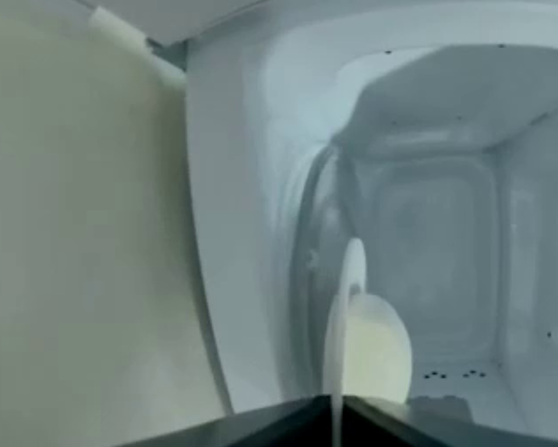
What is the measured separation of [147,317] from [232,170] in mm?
73

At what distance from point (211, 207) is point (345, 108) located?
4.50 inches

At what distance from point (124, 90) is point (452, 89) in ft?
0.647

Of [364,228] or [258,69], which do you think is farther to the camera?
[364,228]

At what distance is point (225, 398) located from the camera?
0.144m

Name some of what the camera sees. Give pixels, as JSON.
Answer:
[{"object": "plate", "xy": [380, 352]}]

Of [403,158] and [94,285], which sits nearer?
[94,285]

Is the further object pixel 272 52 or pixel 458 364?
pixel 458 364

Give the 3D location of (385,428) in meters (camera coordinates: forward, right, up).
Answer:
(0.061, 0.030, -0.062)

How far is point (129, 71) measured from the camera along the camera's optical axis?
0.366ft

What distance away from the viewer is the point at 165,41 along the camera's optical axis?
0.314ft

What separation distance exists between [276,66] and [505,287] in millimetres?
311

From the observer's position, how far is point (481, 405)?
0.178 meters

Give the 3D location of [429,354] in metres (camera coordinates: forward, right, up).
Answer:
(0.264, 0.181, -0.159)

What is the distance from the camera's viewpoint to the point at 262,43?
101 mm

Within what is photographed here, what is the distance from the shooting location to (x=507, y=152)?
21.8 cm

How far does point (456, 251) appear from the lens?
10.09 inches

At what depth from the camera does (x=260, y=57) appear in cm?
10.6
